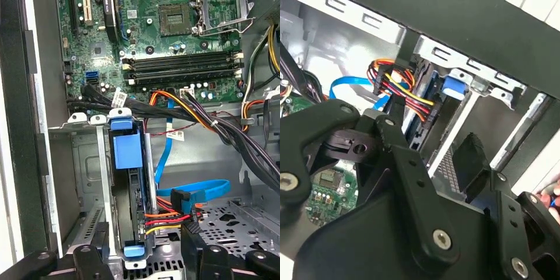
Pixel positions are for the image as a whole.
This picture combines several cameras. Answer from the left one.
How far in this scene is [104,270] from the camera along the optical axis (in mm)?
91

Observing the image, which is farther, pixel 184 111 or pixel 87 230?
pixel 184 111

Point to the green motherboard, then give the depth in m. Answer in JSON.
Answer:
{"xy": [179, 35], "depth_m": 0.321}

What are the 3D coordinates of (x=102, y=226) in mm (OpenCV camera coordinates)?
(-23, 54, 143)

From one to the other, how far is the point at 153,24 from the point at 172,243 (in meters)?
0.277

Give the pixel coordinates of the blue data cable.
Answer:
(203, 192)

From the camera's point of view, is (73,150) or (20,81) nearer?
(20,81)

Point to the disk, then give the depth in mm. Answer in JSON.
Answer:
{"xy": [128, 192], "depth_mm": 189}

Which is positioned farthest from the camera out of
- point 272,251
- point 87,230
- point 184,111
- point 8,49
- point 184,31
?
point 184,31

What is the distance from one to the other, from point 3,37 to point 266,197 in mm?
330

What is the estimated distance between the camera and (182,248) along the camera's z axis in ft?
0.462

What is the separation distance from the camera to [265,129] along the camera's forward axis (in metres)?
0.261

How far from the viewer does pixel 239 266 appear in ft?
0.339

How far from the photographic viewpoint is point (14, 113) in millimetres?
163

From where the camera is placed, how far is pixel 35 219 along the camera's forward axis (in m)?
0.166

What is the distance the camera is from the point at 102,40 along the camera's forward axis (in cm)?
31.8

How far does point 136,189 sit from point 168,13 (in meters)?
0.254

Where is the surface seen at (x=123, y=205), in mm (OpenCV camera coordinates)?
(-13, 54, 189)

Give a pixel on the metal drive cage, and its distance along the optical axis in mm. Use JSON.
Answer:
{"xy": [104, 175], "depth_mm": 186}

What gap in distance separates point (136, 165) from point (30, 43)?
0.401 ft

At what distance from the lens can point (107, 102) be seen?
10.16 inches
